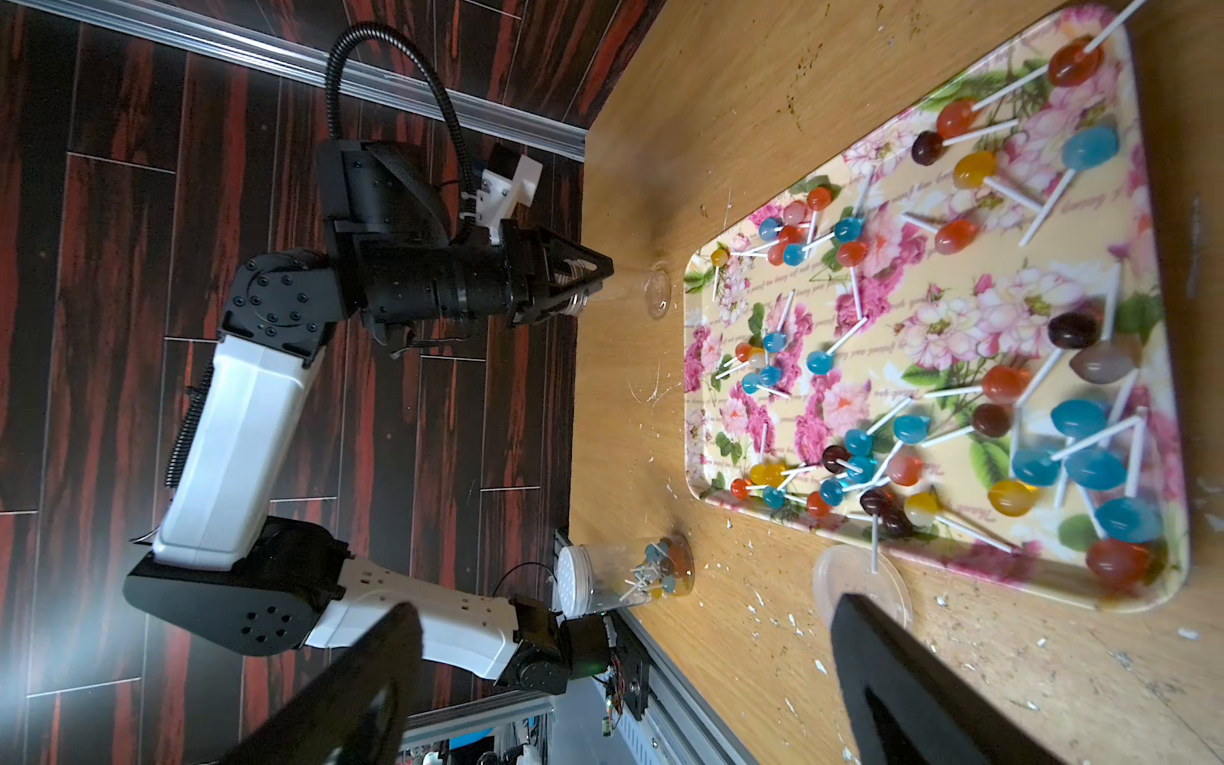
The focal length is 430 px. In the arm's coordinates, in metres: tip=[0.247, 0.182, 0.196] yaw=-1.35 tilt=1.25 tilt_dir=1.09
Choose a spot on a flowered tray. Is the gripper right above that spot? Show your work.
Flowered tray: pixel (958, 312)
Where the gripper would land: (1058, 559)
Offset right in the picture ≈ -0.020 m
Offset up in the picture ≈ 0.102 m
Picture right, in the arm's axes = (cos(yaw), sin(yaw)) = (cos(-1.35), sin(-1.35)) = (0.219, -0.976)
Picture up, in the arm's axes = (-sin(yaw), cos(yaw)) = (0.976, 0.219)
Move = offset right · picture right + offset up · picture up = -0.020 · (0.219, -0.976) + 0.102 · (0.976, 0.219) = (0.095, 0.042) m
Goal = tip + move = (0.247, 0.182) + (0.095, 0.042) = (0.342, 0.224) m
Length of the move = √(0.095² + 0.042²) = 0.104 m
Lined up (within 0.02 m)? 0.104 ≥ 0.02, so no
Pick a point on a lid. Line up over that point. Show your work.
Lid: pixel (571, 559)
Where the gripper would land: (1058, 559)
Offset right in the picture ≈ -0.288 m
Offset up in the picture ≈ -0.040 m
Picture right, in the arm's axes = (cos(yaw), sin(yaw)) = (cos(-1.35), sin(-1.35)) = (0.219, -0.976)
Picture up, in the arm's axes = (-sin(yaw), cos(yaw)) = (0.976, 0.219)
Move = offset right · picture right + offset up · picture up = -0.288 · (0.219, -0.976) + (-0.040) · (0.976, 0.219) = (-0.102, 0.272) m
Goal = tip + move = (0.247, 0.182) + (-0.102, 0.272) = (0.145, 0.454) m
Length of the move = √((-0.102)² + 0.272²) = 0.290 m
Lined up before moving (within 0.02 m)? 0.290 ≥ 0.02, so no
